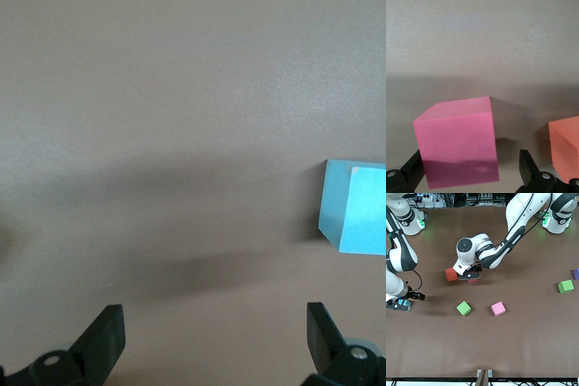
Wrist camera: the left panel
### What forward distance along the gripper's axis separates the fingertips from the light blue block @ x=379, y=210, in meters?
~0.051 meters.

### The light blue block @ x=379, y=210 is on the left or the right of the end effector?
Right.

